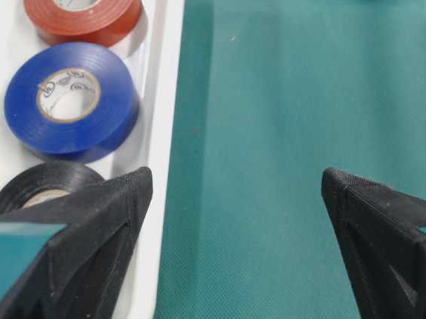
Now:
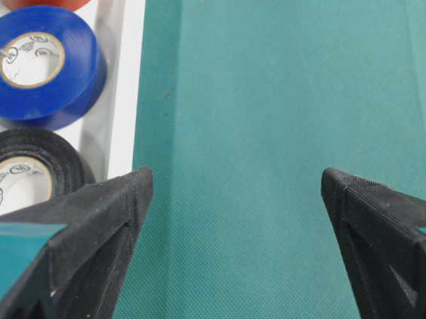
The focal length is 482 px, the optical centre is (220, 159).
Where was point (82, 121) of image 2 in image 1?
[113, 156]
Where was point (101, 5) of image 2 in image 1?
[134, 43]
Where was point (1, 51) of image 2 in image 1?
[39, 85]
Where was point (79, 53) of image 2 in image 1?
[113, 89]
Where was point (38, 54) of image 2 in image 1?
[74, 88]
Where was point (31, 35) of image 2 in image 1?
[68, 71]
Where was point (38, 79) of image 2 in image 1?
[75, 114]
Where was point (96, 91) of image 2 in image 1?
[129, 127]
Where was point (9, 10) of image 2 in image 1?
[47, 45]
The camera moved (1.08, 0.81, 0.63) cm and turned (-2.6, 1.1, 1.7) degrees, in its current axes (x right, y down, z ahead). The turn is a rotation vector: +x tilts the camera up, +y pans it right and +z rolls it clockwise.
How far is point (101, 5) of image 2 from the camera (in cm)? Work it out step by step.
Match in image 1: (134, 43)
Lens distortion: small
With the camera's turn undone = (134, 43) rotated by (2.6, -1.1, -1.7) degrees = (120, 22)
Disparity in x = 120 - 101 = 19 px
Pixels from centre = 120 - 220 = -100 px
Depth = (focal length * move right - pixels from centre * move ahead) / disparity = (482 * 1.08 - (-100) * 0.63) / 19 = (520.56 - (-63)) / 19 = 583.56 / 19 = 30.7 cm
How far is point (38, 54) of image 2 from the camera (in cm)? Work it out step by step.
Match in image 1: (74, 88)
Lens distortion: small
With the camera's turn undone = (74, 88) rotated by (2.6, -1.1, -1.7) degrees = (60, 70)
Disparity in x = 60 - 38 = 22 px
Pixels from centre = 60 - 220 = -160 px
Depth = (focal length * move right - pixels from centre * move ahead) / disparity = (482 * 1.08 - (-160) * 0.63) / 22 = (520.56 - (-100.8)) / 22 = 621.36 / 22 = 28.2 cm
